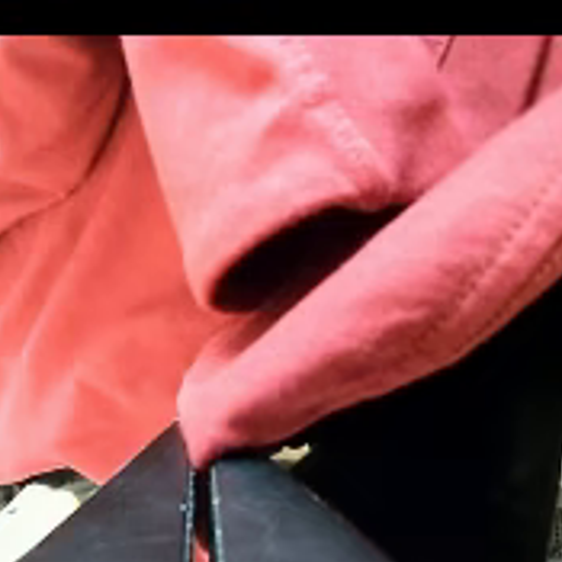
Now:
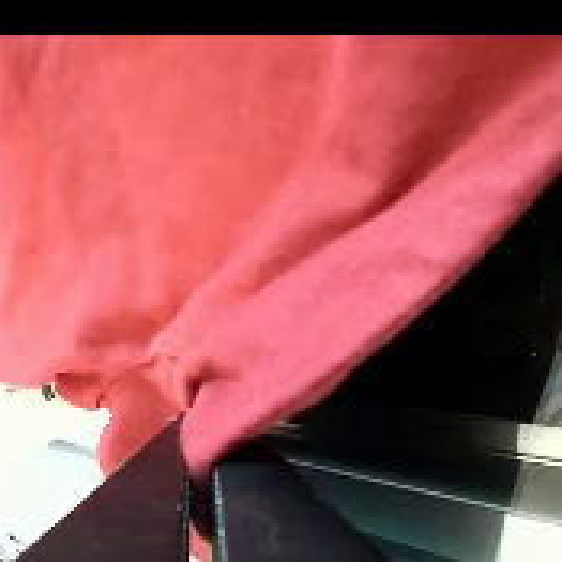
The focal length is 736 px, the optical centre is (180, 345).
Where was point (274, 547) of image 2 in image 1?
on the gripper
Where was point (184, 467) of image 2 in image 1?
on the gripper
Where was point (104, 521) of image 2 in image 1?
on the gripper
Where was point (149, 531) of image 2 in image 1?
on the gripper
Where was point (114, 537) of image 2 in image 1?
on the gripper
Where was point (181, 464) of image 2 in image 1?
on the gripper
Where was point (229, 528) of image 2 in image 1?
on the gripper
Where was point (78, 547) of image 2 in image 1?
on the gripper
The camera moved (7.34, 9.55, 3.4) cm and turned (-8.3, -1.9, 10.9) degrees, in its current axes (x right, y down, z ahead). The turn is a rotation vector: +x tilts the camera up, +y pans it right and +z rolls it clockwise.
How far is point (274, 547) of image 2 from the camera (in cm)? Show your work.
Same point in image 1: it moves with the camera, so can't triangulate
Estimated depth ≈ 10.6 cm
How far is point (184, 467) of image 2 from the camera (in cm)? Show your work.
Same point in image 1: it moves with the camera, so can't triangulate
Estimated depth ≈ 13.8 cm
